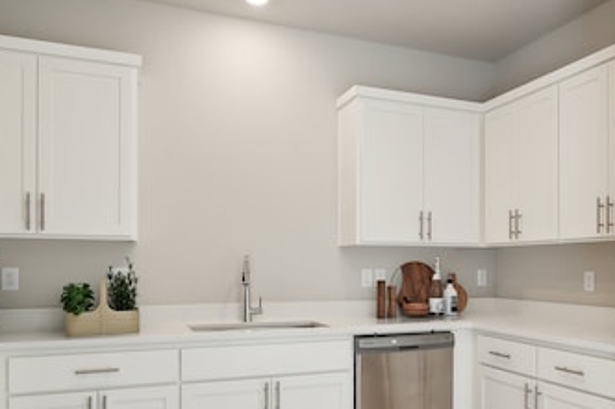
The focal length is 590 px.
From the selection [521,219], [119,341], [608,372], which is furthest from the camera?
[521,219]

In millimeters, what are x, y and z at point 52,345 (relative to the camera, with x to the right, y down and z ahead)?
(-1117, 632, 2718)

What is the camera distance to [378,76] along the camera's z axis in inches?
160

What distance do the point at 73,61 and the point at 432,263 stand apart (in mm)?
2468

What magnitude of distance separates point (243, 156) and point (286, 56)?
2.31ft

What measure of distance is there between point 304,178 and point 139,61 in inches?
45.7

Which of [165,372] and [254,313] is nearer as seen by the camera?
[165,372]

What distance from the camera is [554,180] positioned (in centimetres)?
317

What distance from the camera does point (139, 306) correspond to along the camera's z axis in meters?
3.43

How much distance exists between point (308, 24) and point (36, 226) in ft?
6.49

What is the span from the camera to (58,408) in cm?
270

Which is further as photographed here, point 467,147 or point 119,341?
point 467,147

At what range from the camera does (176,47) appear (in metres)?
3.66

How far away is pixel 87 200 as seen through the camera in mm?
3130

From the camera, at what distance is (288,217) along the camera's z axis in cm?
377

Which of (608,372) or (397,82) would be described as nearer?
(608,372)

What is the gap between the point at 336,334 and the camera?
3.13 m

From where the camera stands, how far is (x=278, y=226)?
147 inches

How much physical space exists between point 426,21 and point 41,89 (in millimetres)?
2191

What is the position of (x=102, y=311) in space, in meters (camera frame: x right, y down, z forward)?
(-1.00, 0.54, 3.03)

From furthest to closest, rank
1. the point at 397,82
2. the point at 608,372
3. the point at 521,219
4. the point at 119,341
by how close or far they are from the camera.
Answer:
the point at 397,82 > the point at 521,219 > the point at 119,341 > the point at 608,372

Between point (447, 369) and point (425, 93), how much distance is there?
6.44ft

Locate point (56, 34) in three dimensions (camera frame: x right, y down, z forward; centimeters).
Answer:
(-134, -91, 347)
